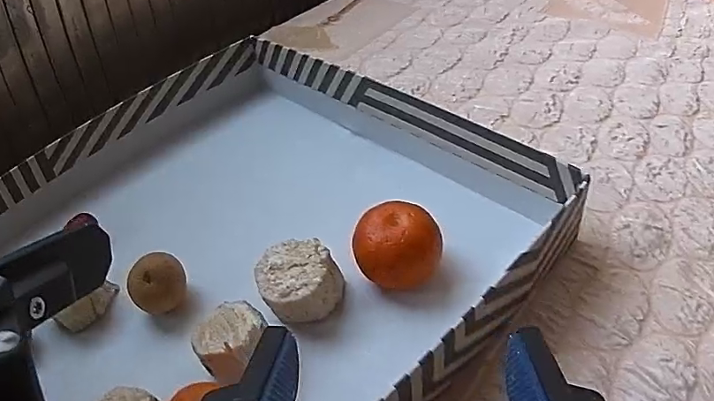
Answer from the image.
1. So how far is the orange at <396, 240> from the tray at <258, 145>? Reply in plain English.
The distance from the orange at <396, 240> to the tray at <258, 145> is 129 mm.
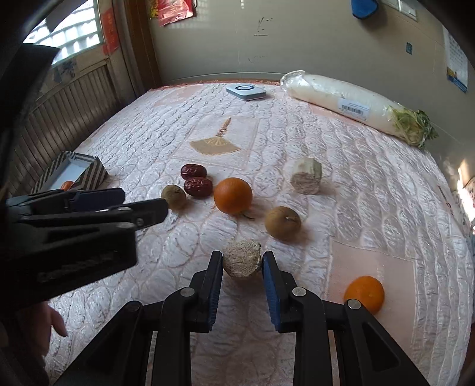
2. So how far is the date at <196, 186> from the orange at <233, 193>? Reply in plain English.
The distance from the date at <196, 186> to the orange at <233, 193> is 47 mm.
